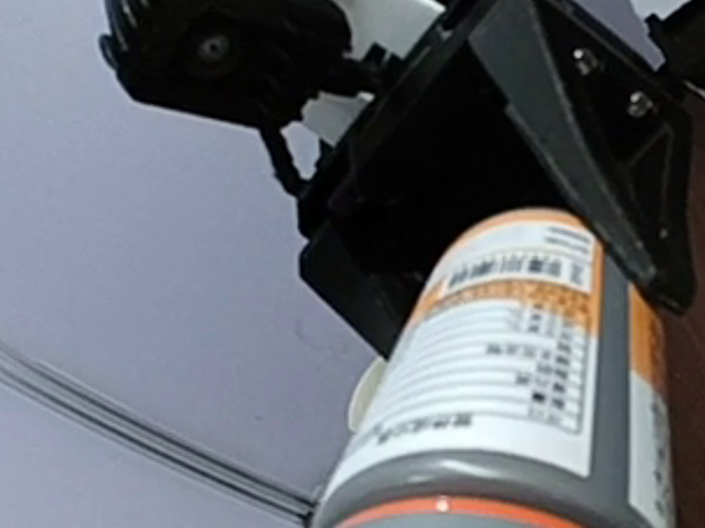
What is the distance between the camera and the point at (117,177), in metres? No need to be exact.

It's roughly 0.81 m from the lens.

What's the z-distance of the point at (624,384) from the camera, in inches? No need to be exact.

It's 4 in away.

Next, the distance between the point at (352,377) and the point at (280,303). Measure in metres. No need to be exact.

I get 0.14 m.

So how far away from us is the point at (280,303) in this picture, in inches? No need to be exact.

About 35 in.

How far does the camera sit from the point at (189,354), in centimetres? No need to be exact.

About 93 cm.

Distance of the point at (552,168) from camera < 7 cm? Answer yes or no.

no

